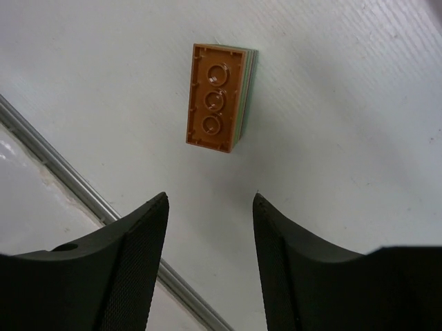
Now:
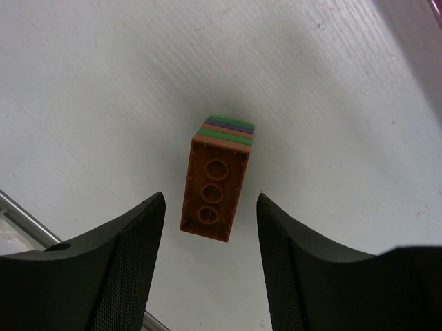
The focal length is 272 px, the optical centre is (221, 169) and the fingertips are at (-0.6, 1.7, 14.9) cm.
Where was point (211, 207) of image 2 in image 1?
[213, 116]
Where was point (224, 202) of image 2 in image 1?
[225, 108]
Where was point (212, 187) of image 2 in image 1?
[214, 95]
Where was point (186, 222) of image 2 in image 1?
[191, 133]
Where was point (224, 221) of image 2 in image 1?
[226, 128]
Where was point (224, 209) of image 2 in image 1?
[225, 117]
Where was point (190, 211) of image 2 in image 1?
[194, 122]
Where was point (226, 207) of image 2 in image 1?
[227, 115]
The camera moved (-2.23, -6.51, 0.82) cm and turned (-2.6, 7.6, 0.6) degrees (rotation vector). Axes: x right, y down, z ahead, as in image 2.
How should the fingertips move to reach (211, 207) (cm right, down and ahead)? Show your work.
Same point in image 1: (213, 116)
Lens distortion: small
Without the rotation = (213, 116) rotated by (2.6, -7.6, -0.6) degrees = (176, 103)
Parallax in y = 103 - 207 = -104 px
Pixels from centre = 103 - 169 = -66 px
Depth = (focal length * move down - pixels from centre * move ahead) / parallax = (272 * (-6.51) - (-66) * 0.82) / (-104) = (-1770.72 - (-54.12)) / (-104) = -1716.6 / (-104) = 16.5 cm
Right of the camera = (x - centre x) * depth / focal length = (211 - 221) * 16.5 / 272 = -0.6 cm
Down from the camera = (y - centre y) * depth / focal length = (207 - 169) * 16.5 / 272 = 2.3 cm
Offset = (right, down, depth) - fingertips = (-0.6, 2.3, 16.5) - (-0.6, 1.7, 14.9) = (0.0, 0.6, 1.6) cm
Is that point where the fingertips would close? maybe
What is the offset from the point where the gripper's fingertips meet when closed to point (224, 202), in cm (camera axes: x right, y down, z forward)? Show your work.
Same point in image 1: (225, 108)
Lens distortion: small
Without the rotation = (225, 108) rotated by (2.6, -7.6, -0.6) degrees = (188, 95)
Parallax in y = 95 - 202 = -107 px
Pixels from centre = 95 - 169 = -74 px
Depth = (focal length * move down - pixels from centre * move ahead) / parallax = (272 * (-6.51) - (-74) * 0.82) / (-107) = (-1770.72 - (-60.68)) / (-107) = -1710.04 / (-107) = 16.0 cm
Right of the camera = (x - centre x) * depth / focal length = (224 - 221) * 16.0 / 272 = 0.2 cm
Down from the camera = (y - centre y) * depth / focal length = (202 - 169) * 16.0 / 272 = 1.9 cm
Offset = (right, down, depth) - fingertips = (0.2, 1.9, 16.0) - (-0.6, 1.7, 14.9) = (0.8, 0.2, 1.1) cm
Is that point where the fingertips would close? yes
